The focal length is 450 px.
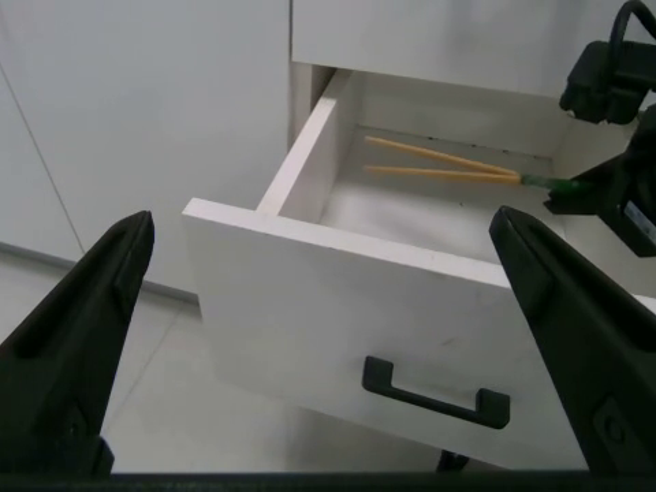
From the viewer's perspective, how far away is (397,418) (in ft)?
1.269

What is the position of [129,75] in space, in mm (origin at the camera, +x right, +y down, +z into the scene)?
(-228, -195, 502)

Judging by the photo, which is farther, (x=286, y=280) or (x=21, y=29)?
(x=21, y=29)

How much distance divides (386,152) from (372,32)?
0.236m

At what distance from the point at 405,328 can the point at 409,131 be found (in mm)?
439

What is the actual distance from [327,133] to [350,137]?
0.174 metres

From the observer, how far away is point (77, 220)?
69.4 centimetres

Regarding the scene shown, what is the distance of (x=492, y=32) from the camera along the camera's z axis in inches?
15.70

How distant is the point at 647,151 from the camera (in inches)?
12.04

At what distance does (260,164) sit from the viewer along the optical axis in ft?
1.769

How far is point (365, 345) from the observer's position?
0.328 meters

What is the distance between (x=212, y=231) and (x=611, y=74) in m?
0.243

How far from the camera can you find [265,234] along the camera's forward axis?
0.278 m

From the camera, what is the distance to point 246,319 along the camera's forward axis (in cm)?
34.2

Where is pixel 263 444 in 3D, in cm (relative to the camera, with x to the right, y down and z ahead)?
(-9.9, 30.2, 67.3)

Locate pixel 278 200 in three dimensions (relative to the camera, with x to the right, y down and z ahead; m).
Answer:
(-0.041, -0.037, 0.364)

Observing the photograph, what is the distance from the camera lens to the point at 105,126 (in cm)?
55.7

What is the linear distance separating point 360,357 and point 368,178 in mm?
313

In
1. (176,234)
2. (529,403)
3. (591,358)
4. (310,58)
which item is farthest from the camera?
(176,234)

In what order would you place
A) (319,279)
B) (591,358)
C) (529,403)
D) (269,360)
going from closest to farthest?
(591,358) < (319,279) < (529,403) < (269,360)

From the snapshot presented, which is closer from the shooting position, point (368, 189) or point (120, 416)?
point (368, 189)

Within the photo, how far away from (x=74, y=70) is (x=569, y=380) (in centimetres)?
59.2

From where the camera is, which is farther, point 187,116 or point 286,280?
point 187,116
